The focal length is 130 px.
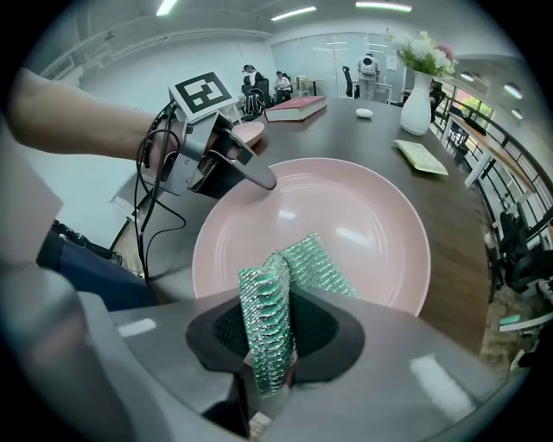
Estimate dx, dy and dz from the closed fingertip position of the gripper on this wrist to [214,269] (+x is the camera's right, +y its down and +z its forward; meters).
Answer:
(-0.067, 0.003, 0.037)

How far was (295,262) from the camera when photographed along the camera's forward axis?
0.364ft

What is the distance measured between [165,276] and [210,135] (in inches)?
9.17

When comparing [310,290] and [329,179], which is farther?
[329,179]

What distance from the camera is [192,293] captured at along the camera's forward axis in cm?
15.2

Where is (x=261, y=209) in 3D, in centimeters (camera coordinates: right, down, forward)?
(-2.3, -2.0, 19.1)

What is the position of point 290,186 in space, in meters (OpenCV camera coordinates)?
(0.022, -0.056, 0.199)

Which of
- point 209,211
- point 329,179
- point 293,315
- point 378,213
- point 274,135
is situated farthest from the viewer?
point 274,135

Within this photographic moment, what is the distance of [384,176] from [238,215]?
10.17 inches

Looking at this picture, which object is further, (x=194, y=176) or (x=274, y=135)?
(x=274, y=135)

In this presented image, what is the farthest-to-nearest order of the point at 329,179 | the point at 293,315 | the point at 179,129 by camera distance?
1. the point at 329,179
2. the point at 179,129
3. the point at 293,315

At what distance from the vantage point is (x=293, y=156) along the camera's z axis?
10.66 inches

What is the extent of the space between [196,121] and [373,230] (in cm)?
23.1

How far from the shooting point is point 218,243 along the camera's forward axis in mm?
166

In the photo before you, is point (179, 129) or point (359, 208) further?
point (359, 208)

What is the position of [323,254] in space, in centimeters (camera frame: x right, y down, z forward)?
(4.2, 2.8, 11.2)

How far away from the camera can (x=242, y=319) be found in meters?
0.075

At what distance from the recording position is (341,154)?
24.0cm

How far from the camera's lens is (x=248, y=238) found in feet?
0.554

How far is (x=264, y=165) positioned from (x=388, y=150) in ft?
0.933

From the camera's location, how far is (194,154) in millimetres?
120

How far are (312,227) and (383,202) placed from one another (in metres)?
0.096

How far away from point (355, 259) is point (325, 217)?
62mm

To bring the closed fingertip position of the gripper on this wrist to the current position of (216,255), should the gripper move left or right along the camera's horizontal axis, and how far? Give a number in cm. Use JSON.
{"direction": "left", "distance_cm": 7.0}

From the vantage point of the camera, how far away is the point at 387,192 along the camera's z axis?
13.2cm

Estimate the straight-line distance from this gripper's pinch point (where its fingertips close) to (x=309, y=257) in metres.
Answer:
0.043

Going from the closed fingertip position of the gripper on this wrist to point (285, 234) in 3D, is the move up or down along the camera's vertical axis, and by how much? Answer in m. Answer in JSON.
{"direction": "up", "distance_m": 0.039}
